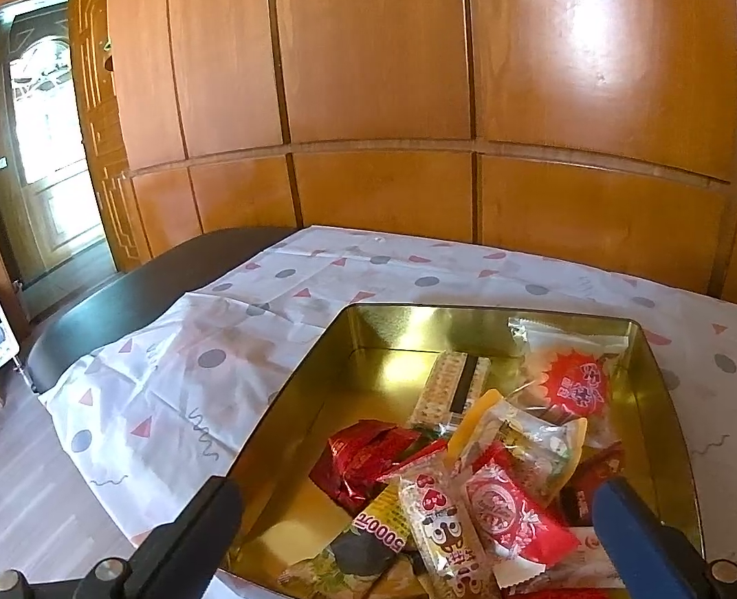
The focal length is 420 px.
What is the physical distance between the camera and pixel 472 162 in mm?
612

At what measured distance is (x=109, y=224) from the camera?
2.349 meters

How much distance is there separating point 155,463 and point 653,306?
56.4 cm

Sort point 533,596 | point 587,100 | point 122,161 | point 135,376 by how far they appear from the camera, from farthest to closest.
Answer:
point 122,161, point 587,100, point 135,376, point 533,596

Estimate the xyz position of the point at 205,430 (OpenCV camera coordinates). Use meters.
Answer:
(-0.146, 0.109, 0.338)

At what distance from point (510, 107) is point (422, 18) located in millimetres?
199

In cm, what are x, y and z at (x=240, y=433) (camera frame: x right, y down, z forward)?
(-11.0, 11.0, 33.2)

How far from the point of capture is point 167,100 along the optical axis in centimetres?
94.4

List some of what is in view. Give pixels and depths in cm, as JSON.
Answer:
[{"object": "red sunburst", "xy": [578, 384], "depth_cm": 26.8}, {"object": "wafer strip", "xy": [451, 384], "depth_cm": 32.8}, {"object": "wooden panelled wall", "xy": [489, 82], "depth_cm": 53.9}, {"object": "square tin", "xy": [489, 312], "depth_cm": 36.5}, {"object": "shiny red wrapper", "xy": [365, 460], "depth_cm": 26.0}]

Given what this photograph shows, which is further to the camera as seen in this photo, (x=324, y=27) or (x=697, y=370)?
(x=324, y=27)

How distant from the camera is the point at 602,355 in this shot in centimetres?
28.7

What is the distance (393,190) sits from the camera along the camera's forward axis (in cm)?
71.6

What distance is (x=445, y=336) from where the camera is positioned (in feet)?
1.283

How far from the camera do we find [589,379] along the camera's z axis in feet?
0.883

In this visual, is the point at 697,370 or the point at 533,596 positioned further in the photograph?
the point at 697,370

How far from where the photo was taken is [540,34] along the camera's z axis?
1.516 feet

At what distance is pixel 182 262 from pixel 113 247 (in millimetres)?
2178

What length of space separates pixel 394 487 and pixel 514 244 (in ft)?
1.625
